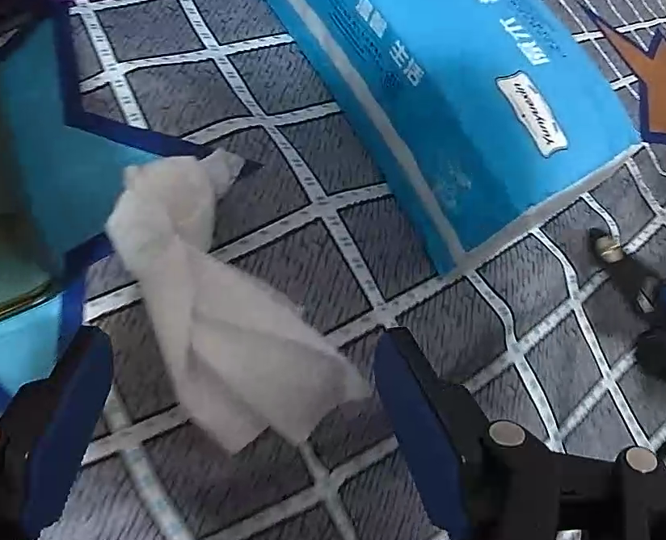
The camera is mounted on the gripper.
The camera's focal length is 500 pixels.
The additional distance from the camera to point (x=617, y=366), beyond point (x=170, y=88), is 2.9 centimeters.
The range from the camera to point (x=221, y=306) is 12.8 centimeters.
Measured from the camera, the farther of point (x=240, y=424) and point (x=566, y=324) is point (x=566, y=324).
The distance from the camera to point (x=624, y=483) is 6.9 centimeters.
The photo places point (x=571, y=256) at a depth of 19.6 centimeters.
